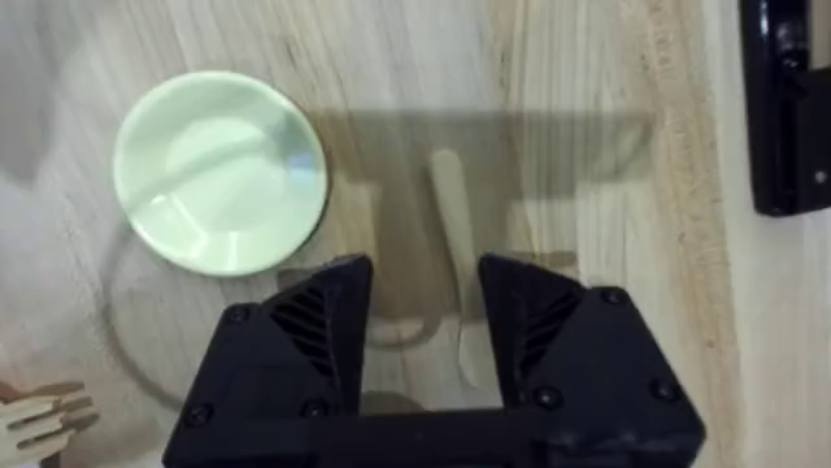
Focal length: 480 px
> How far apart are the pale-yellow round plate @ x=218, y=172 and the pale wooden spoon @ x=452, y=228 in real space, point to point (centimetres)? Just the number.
9.9
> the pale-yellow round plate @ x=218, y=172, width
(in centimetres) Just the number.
8.1
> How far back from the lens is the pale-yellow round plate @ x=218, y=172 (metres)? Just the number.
0.190
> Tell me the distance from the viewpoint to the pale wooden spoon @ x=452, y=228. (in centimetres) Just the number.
20.7
